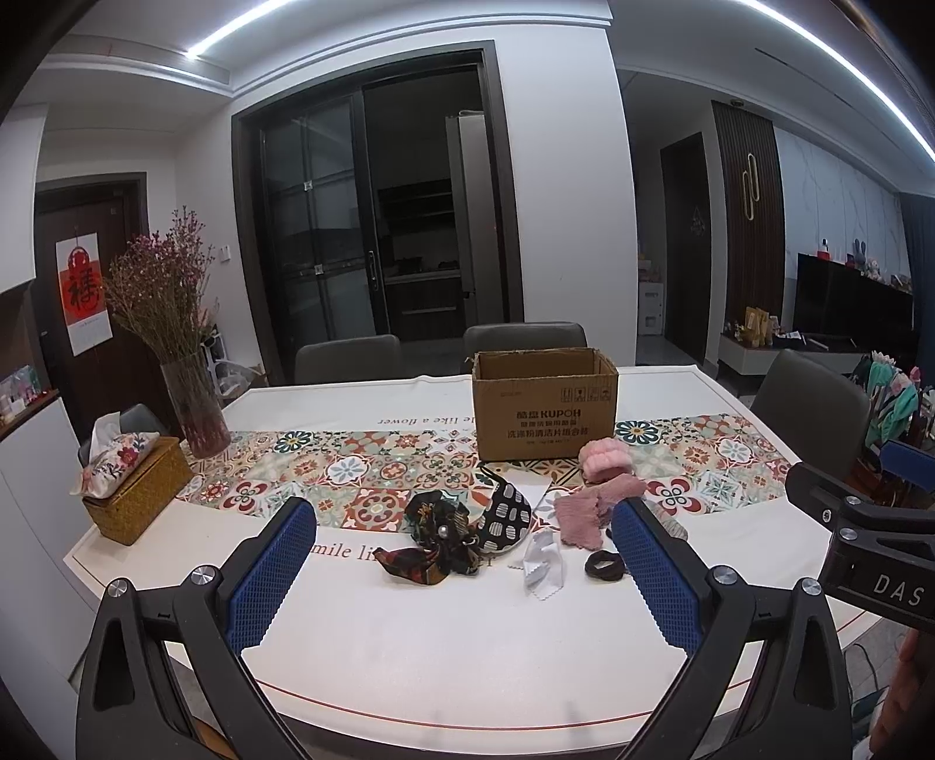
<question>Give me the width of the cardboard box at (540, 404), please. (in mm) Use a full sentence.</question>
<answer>The cardboard box at (540, 404) is roughly 227 mm across.</answer>
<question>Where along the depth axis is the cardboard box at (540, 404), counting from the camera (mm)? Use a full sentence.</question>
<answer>In this image, the depth of the cardboard box at (540, 404) is roughly 549 mm.</answer>
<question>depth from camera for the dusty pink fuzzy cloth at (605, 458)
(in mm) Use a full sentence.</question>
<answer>Measured from the camera, the dusty pink fuzzy cloth at (605, 458) is 505 mm away.</answer>
